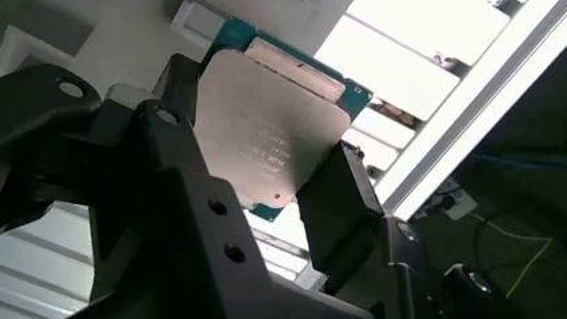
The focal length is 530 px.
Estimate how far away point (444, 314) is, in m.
0.095
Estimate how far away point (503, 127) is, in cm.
120.9
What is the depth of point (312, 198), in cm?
15.3
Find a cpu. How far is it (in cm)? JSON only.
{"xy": [270, 128], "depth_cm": 14.8}
